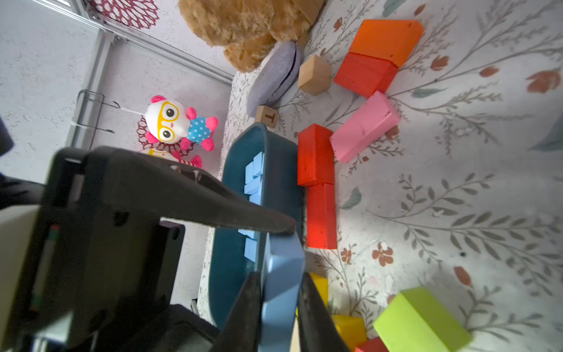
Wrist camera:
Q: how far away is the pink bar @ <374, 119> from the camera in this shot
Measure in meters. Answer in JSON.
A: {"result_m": 0.167}
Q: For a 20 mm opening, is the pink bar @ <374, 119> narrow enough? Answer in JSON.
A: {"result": false}
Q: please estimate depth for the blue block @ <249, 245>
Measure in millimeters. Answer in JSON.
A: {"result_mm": 320}
